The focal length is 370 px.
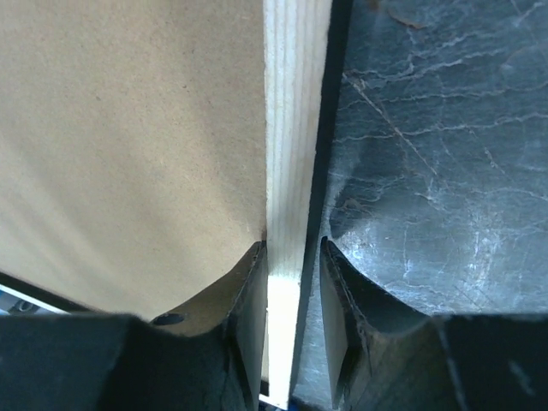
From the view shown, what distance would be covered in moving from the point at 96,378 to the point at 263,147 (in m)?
0.098

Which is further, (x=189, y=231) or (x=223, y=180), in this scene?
(x=189, y=231)

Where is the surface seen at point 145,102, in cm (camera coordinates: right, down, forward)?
(-4.4, -3.6, 13.1)

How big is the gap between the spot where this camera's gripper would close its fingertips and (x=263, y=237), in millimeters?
15

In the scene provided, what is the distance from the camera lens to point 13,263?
1.020ft

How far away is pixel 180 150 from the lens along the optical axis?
141mm

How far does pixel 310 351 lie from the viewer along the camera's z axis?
0.774ft

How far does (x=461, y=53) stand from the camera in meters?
0.086

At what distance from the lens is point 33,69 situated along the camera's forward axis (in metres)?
0.144

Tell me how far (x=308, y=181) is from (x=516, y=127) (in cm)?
5.9

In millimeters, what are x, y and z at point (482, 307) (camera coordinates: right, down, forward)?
(85, 42, 144)

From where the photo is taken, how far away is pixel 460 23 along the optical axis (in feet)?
0.268

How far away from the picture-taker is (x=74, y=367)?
1.26 inches

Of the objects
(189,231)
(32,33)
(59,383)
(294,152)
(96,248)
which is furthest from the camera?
(96,248)

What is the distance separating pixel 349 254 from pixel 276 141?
6.7cm

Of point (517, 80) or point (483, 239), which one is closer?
point (517, 80)

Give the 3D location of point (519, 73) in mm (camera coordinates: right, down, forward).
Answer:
(58, -31, 83)

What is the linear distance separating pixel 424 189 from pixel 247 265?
0.061m

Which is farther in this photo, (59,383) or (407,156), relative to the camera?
(407,156)

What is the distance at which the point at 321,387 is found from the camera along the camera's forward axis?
10.75 inches

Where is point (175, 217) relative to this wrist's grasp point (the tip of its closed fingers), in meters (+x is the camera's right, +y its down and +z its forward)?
(-0.053, -0.012, 0.023)

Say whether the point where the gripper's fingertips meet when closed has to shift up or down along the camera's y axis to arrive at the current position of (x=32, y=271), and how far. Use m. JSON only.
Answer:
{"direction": "down", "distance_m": 0.036}

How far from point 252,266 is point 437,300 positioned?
89 millimetres

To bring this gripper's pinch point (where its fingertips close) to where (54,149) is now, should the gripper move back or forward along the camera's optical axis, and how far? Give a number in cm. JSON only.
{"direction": "forward", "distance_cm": 2.6}

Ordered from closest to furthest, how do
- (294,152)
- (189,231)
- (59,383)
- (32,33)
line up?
1. (59,383)
2. (294,152)
3. (32,33)
4. (189,231)

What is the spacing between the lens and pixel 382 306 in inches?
3.11

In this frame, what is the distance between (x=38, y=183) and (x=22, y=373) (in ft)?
0.664
